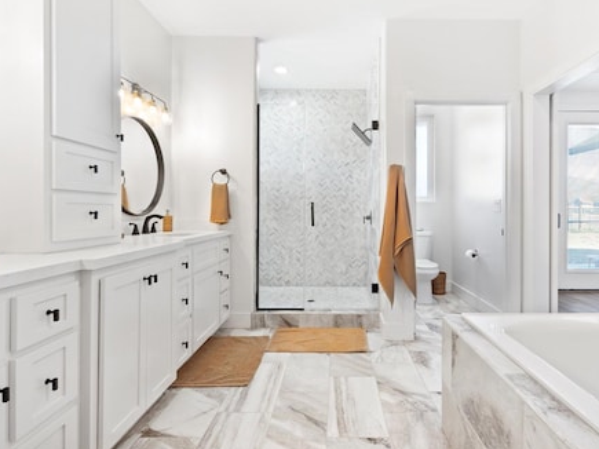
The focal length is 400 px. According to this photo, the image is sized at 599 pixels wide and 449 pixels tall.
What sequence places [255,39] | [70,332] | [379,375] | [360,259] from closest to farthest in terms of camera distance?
1. [70,332]
2. [379,375]
3. [255,39]
4. [360,259]

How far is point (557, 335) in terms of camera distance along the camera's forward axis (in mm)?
1586

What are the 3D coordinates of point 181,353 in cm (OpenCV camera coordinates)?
(-66, 73, 240)

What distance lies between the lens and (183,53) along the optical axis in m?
3.51

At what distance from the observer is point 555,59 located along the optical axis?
2476mm

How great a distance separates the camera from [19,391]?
1.24m

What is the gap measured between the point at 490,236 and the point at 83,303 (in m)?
3.26

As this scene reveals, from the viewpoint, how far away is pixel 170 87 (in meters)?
3.51

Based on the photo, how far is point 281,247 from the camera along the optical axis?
452 centimetres

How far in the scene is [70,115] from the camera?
5.87ft

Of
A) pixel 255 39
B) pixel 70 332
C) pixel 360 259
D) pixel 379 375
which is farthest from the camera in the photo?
pixel 360 259

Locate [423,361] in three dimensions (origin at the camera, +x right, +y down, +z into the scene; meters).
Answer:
(0.84, 0.92, 2.68)

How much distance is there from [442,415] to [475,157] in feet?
9.35

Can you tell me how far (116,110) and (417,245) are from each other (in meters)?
3.30

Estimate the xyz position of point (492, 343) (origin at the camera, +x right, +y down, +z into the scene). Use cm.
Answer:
(69, 42, 139)

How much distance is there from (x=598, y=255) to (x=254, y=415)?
4.66m

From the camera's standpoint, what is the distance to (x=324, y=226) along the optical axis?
4661mm

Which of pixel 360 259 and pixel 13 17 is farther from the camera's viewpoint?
pixel 360 259

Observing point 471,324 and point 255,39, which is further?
point 255,39

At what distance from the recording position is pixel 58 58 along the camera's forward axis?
170cm

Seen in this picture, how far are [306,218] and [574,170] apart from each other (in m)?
3.34

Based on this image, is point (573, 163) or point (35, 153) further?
point (573, 163)

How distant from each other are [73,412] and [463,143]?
159 inches
